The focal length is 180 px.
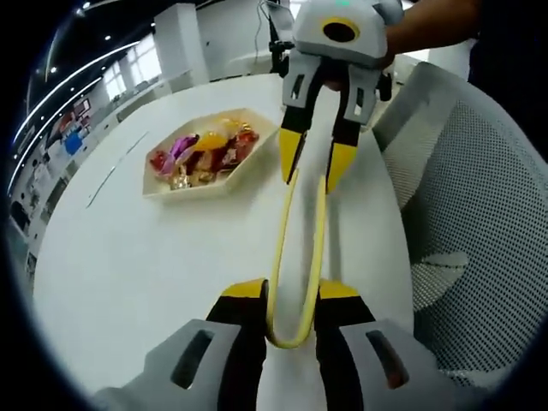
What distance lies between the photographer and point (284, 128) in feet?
0.490

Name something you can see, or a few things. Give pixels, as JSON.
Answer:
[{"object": "white table", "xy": [128, 274]}, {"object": "white mesh office chair", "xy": [479, 214]}, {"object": "cream hexagonal tray", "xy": [193, 186]}]

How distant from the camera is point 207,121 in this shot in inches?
11.42

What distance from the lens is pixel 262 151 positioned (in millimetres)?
219

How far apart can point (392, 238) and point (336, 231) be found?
0.190 ft

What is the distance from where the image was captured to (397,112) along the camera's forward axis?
0.233 m

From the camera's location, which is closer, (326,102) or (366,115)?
(366,115)

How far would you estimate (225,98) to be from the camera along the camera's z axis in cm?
43.9

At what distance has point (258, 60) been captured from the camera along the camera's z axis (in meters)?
1.561

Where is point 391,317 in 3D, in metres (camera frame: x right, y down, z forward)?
(0.084, 0.092, 0.107)

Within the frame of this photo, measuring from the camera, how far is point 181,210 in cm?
19.1

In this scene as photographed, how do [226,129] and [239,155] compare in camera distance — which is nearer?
[239,155]

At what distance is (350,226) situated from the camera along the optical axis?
16.4cm

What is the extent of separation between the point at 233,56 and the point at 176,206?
15.676ft

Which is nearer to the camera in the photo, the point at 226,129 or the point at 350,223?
the point at 350,223

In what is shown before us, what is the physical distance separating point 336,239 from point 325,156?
0.121 m

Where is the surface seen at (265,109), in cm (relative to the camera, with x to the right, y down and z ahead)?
(-4.8, -20.1, 34.9)

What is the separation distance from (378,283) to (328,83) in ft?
0.674
